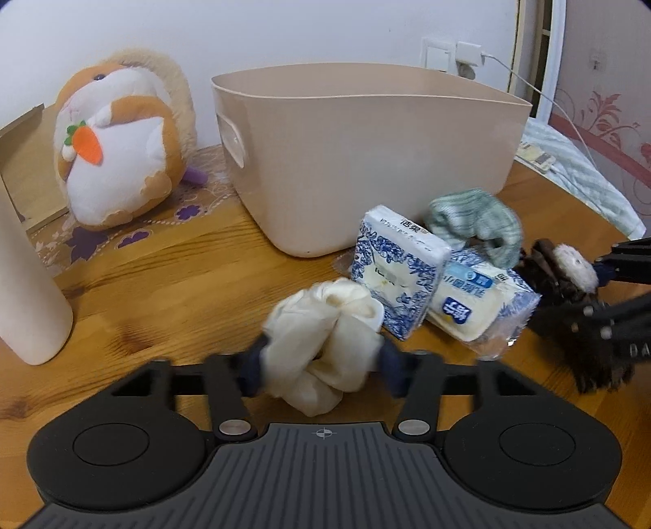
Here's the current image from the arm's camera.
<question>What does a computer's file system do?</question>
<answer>It organises how data is stored, named and found on a storage device.</answer>
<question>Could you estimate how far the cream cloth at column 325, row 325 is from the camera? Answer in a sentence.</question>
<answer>Judging by eye, the cream cloth at column 325, row 325 is 11.7 centimeters from the camera.</answer>
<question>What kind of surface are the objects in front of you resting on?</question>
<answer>A wooden tabletop</answer>
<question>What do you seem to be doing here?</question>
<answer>You seem to be tidying small items such as scrunchies and tissue packs, perhaps into the beige bin.</answer>
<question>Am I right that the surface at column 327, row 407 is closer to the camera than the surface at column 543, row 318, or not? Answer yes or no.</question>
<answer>Yes.</answer>
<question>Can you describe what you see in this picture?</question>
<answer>A black gripper is in front of a cream scrunchie on a wooden table, with tissue packs, other hair scrunchies, a beige bin, a plush animal holding a carrot and another dark gripper nearby.</answer>
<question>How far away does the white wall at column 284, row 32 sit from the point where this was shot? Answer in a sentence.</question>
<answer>The depth at the white wall at column 284, row 32 is 35.0 centimeters.</answer>
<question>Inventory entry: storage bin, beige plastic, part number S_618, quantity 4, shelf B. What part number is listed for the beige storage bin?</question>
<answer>S_618</answer>
